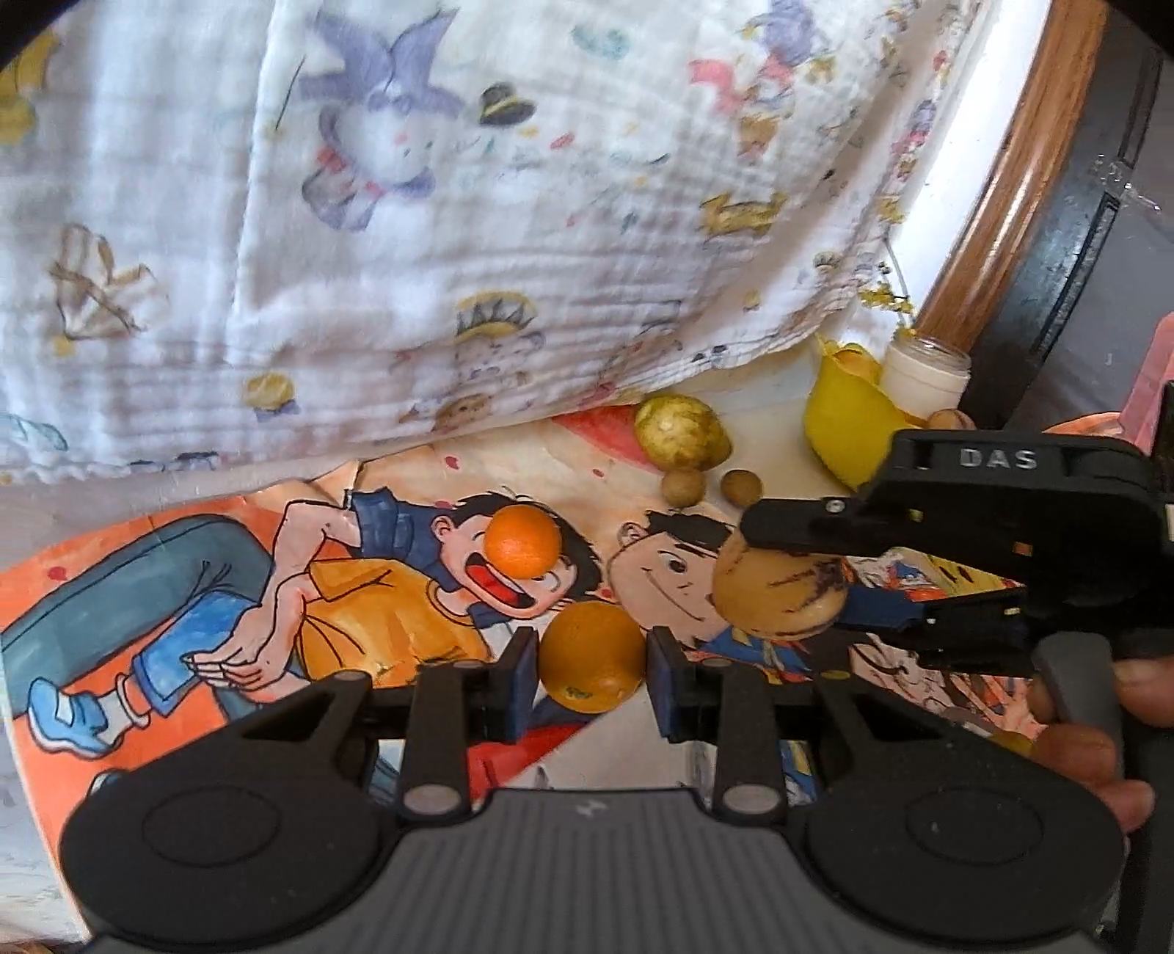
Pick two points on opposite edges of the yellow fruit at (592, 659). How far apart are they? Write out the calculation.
Actual size ≈ 3.2 cm
Edge pixels: (592, 602), (592, 713)
Apparent size = 713 - 602 = 111 px
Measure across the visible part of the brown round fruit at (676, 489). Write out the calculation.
Actual size ≈ 2.8 cm
Edge pixels: (660, 489), (705, 489)
Apparent size = 705 - 660 = 45 px
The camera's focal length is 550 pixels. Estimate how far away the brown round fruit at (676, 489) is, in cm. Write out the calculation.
Distance = focal length × actual size / apparent size = 550 × 2.8 / 45 = 34.2 cm
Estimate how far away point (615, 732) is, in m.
0.186
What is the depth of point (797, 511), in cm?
17.3
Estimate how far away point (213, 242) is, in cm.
9.8
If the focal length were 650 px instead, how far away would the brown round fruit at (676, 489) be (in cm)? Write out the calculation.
Distance = focal length × actual size / apparent size = 650 × 2.8 / 45 = 40.4 cm
